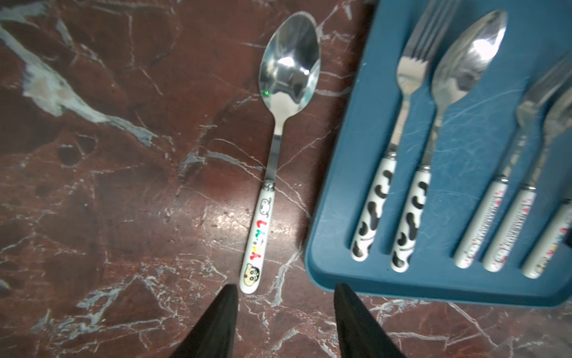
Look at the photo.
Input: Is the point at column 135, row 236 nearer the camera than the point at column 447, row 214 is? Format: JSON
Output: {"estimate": true}
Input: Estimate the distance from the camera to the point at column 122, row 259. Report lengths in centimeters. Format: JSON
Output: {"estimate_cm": 14.2}
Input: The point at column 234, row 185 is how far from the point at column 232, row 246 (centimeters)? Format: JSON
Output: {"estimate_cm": 4.7}
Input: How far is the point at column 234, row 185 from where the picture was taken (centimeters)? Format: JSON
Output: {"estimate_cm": 14.5}
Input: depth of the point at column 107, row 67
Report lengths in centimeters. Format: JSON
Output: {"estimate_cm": 11.3}
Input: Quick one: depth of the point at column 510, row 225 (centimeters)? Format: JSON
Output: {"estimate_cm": 19.3}
